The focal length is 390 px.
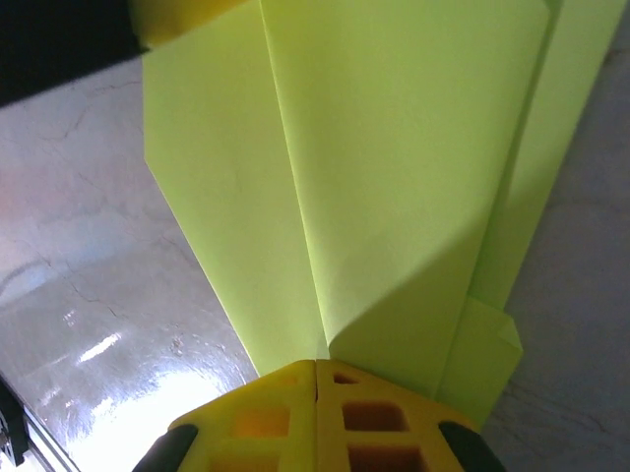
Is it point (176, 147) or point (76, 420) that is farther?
point (76, 420)

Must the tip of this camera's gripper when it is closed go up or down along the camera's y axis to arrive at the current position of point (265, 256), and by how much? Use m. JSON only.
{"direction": "up", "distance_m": 0.031}

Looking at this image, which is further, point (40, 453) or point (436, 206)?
point (40, 453)

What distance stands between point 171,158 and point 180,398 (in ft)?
0.29

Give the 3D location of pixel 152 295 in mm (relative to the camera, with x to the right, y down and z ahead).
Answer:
(-53, 20, 129)

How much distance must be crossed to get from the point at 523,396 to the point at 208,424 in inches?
2.15

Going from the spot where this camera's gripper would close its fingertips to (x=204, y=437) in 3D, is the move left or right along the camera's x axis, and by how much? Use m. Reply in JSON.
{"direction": "left", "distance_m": 0.018}

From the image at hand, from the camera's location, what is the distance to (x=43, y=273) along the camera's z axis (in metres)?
0.18

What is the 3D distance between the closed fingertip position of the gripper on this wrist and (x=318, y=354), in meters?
0.008

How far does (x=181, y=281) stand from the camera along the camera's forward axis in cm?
11.7

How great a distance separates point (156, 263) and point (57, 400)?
0.17 m

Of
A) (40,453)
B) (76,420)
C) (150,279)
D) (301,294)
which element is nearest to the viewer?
(301,294)

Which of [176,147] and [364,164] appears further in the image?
[176,147]

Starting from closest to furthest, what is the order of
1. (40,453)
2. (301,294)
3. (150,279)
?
1. (301,294)
2. (150,279)
3. (40,453)

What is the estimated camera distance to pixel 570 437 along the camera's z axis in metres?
0.07

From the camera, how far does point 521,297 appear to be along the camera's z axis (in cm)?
6.3

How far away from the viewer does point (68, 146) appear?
13.3 centimetres

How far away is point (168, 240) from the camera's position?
0.11 meters

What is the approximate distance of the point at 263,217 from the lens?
8.8 centimetres

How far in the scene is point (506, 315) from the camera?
0.07 metres

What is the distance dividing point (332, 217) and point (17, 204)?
0.552 ft

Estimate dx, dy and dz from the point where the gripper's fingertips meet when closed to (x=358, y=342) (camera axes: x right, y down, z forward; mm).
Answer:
(9, -12, -10)

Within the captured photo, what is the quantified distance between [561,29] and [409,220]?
0.03m

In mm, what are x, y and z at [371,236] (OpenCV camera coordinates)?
(12, 0, 74)

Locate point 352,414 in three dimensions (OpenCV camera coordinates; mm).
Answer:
(8, 33, 72)

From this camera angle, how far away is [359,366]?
3.33 inches

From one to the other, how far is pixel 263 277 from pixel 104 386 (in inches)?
5.19
